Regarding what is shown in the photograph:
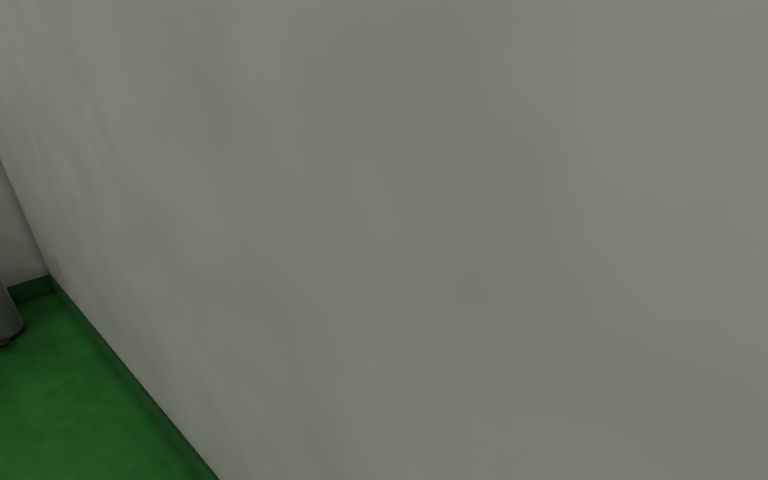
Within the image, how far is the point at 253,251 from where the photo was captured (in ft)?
1.635

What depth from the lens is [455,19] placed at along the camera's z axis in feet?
0.757

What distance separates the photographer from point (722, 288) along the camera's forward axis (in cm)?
19.1

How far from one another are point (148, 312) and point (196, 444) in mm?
489

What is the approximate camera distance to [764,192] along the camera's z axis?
6.68 inches

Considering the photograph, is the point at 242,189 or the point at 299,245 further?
the point at 242,189

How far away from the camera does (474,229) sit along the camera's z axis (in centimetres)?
27.2

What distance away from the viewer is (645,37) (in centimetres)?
17.8

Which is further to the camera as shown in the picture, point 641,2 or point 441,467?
point 441,467

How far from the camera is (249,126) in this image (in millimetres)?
408

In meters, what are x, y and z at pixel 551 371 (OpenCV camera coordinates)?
(0.125, 0.098, 0.271)

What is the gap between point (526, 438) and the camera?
30.7 cm

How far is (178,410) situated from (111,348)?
0.711 m

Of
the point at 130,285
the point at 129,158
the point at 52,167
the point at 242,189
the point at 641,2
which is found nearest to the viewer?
the point at 641,2

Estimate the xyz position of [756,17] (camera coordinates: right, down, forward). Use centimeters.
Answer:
(15.8, -9.5, 15.4)

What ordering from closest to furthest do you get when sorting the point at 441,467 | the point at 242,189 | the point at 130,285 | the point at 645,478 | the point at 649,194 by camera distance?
the point at 649,194 < the point at 645,478 < the point at 441,467 < the point at 242,189 < the point at 130,285

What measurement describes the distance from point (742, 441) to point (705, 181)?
15.5cm

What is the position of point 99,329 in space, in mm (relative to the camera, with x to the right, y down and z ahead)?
(-1297, 408, 1649)

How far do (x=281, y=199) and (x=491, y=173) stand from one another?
0.254 m

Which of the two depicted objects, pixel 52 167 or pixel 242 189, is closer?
pixel 242 189

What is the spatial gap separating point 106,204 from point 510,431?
100.6cm

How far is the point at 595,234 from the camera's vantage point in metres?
0.221

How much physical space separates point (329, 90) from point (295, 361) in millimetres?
383
